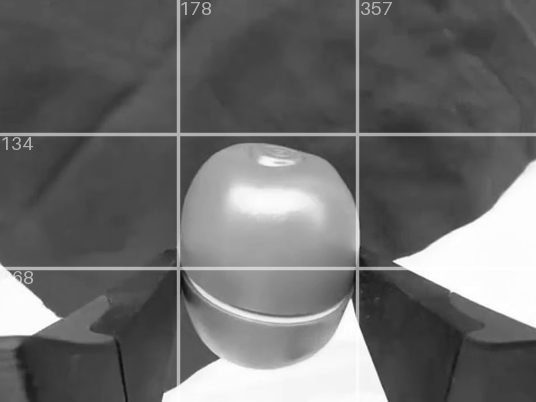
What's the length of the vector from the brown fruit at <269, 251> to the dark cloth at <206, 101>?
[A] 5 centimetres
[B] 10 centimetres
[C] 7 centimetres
C
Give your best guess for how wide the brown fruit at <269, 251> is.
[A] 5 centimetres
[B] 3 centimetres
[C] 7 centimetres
A
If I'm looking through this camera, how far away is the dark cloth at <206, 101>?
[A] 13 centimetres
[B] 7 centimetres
A
